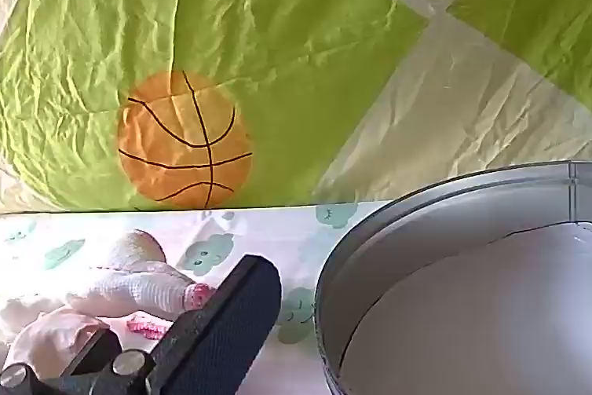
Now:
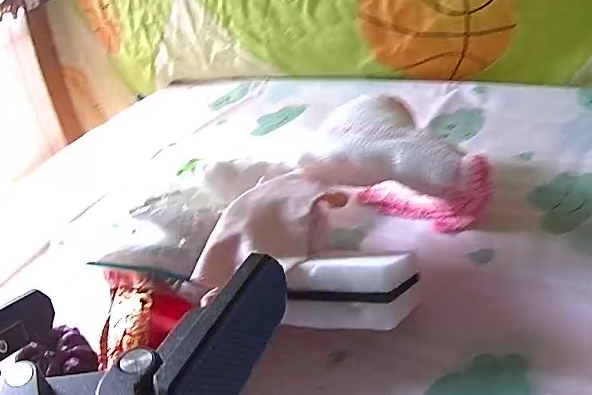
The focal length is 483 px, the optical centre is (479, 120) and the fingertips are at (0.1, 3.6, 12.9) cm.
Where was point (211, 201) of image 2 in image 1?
[4, 335]
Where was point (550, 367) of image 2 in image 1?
out of view
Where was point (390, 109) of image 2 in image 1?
[139, 244]
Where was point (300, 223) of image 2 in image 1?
[70, 351]
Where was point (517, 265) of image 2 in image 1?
[258, 374]
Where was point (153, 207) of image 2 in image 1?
out of view
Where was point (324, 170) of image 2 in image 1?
[85, 305]
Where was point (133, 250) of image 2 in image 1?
out of view
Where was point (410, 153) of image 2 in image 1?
[145, 285]
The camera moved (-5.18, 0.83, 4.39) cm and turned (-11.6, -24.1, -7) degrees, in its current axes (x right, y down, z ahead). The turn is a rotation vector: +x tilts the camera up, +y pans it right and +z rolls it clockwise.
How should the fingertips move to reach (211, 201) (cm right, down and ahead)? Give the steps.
In image 1: (4, 335)
Lens distortion: too large to triangulate
Depth by eye ≈ 23.5 cm
Right of the camera ≈ -14.8 cm
Down from the camera ≈ 4.5 cm
From the fingertips = (right, down, depth) − fingertips = (-14.8, 4.5, 23.5) − (0.1, 3.6, 12.9) = (-14.9, 0.9, 10.6) cm
Is that point where the fingertips would close? no
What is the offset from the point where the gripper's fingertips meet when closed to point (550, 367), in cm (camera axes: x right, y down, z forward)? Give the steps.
In image 1: out of view, so can't triangulate
Depth by eye ≈ 18.5 cm
Right of the camera ≈ 3.0 cm
Down from the camera ≈ 10.5 cm
From the fingertips = (right, down, depth) − fingertips = (3.0, 10.5, 18.5) − (0.1, 3.6, 12.9) = (2.9, 6.9, 5.6) cm
Is that point where the fingertips would close? no
